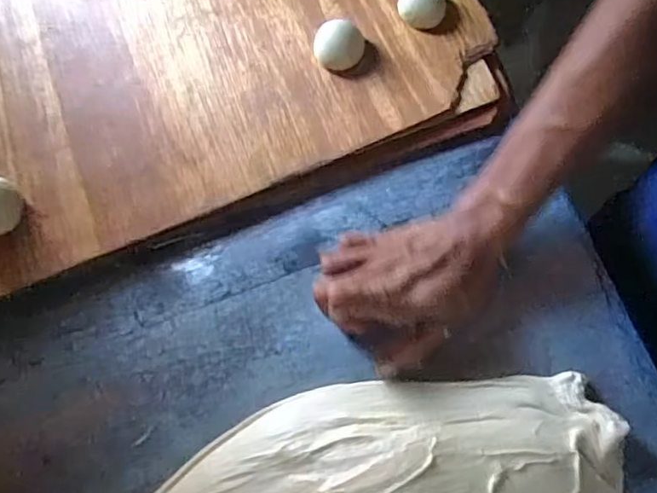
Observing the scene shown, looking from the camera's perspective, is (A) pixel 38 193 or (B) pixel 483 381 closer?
(B) pixel 483 381

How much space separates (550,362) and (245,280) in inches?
9.73

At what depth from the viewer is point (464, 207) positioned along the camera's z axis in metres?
0.448

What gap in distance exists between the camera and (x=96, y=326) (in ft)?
1.724

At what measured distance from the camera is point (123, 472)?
48.5 centimetres

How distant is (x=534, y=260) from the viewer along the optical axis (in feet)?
1.528

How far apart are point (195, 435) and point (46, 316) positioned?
0.528 ft

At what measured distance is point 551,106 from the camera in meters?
0.398

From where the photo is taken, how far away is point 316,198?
1.729 feet

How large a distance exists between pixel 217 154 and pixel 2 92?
21.6cm

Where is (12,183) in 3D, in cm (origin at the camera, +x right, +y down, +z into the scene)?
(-25.1, -5.4, 54.4)

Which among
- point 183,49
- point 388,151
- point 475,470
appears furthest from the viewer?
point 183,49

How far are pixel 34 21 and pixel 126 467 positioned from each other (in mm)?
418

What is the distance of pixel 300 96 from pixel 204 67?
0.094 meters

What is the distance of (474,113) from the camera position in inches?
19.95

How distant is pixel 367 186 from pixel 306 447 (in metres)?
0.213

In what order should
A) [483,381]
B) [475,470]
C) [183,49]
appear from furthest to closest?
[183,49] → [483,381] → [475,470]

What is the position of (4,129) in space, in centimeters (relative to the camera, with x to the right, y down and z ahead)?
(-27.4, -10.5, 57.8)

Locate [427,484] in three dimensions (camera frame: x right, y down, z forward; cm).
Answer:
(6.6, 15.2, 40.1)

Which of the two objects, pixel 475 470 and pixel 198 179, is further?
pixel 198 179

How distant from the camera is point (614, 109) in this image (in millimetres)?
375

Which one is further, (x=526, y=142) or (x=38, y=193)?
(x=38, y=193)

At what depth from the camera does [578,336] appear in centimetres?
44.8
